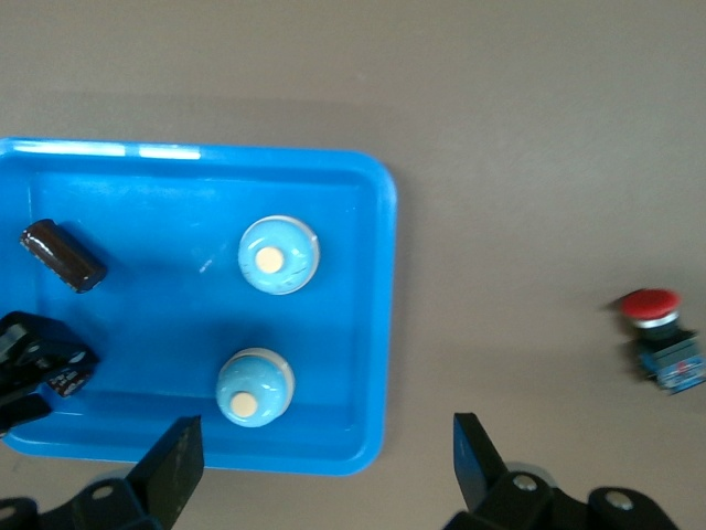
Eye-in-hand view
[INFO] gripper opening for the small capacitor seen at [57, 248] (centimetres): 2.9
